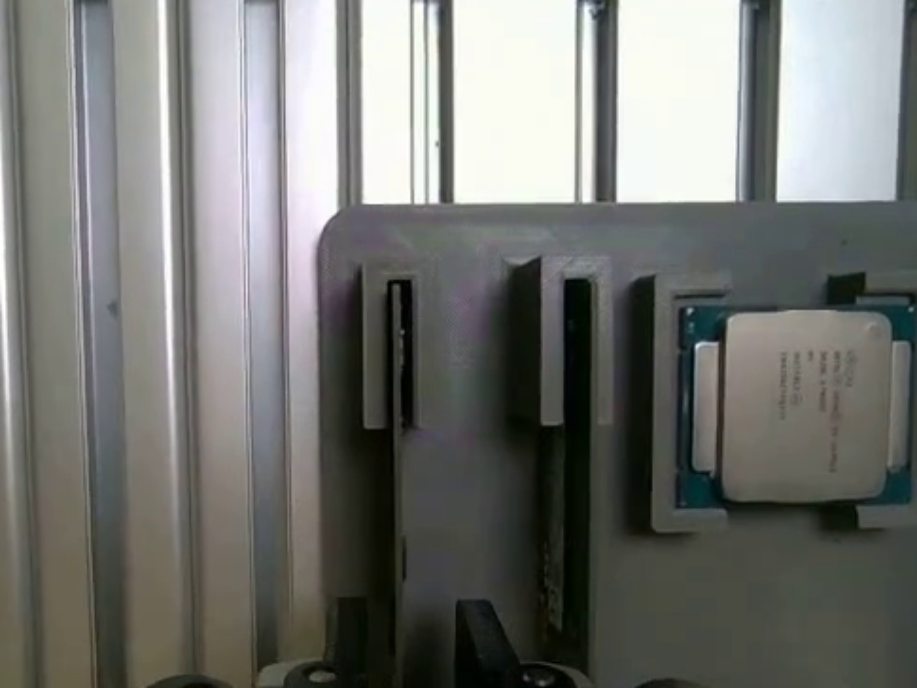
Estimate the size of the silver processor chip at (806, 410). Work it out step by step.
True size ≈ 4.2 cm
Endpoints: (806, 310), (806, 501)
Size in pixels = 501 - 310 = 191 px
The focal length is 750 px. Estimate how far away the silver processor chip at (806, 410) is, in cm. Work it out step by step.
Depth = focal length × true size / size in pixels = 750 × 4.2 / 191 = 16.5 cm
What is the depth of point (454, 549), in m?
0.177
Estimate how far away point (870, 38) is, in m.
0.178
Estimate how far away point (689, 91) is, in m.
0.178
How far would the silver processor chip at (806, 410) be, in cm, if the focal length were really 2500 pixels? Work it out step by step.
Depth = focal length × true size / size in pixels = 2500 × 4.2 / 191 = 55.0 cm
